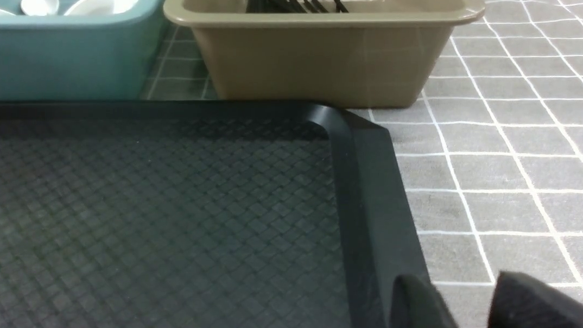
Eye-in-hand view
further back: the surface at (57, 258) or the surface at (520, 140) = The surface at (520, 140)
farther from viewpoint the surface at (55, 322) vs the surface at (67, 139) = The surface at (67, 139)
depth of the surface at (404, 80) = 39.4 centimetres
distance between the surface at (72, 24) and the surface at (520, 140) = 33.8 centimetres
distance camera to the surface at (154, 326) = 25.4 centimetres
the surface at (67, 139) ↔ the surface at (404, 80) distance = 26.8 centimetres
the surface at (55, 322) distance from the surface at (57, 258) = 4.6 centimetres
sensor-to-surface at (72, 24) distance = 34.3 centimetres
